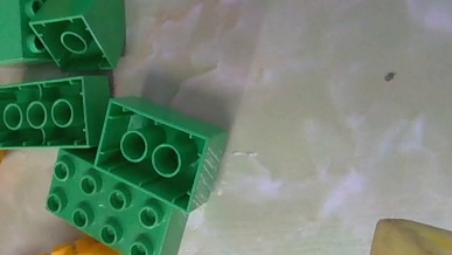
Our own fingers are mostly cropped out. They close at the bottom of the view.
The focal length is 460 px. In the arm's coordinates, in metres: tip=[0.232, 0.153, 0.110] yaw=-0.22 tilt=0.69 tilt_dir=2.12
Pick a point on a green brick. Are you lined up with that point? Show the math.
Green brick: pixel (91, 199)
Where the gripper would land, going straight down: (302, 168)
Gap right in the image ≈ -0.088 m
Gap up in the image ≈ -0.016 m
Image right, in the arm's axes = (cos(yaw), sin(yaw)) = (cos(-0.22), sin(-0.22)) = (0.976, -0.218)
Image up, in the arm's axes = (-sin(yaw), cos(yaw)) = (0.218, 0.976)
Move = gap right · image right + gap up · image up = -0.088 · (0.976, -0.218) + (-0.016) · (0.218, 0.976) = (-0.089, 0.004) m
Target = tip + move = (0.232, 0.153) + (-0.089, 0.004) = (0.143, 0.157) m
Length of the move = √((-0.089)² + 0.004²) = 0.089 m
Lined up (within 0.02 m)? 0.089 ≥ 0.02, so no
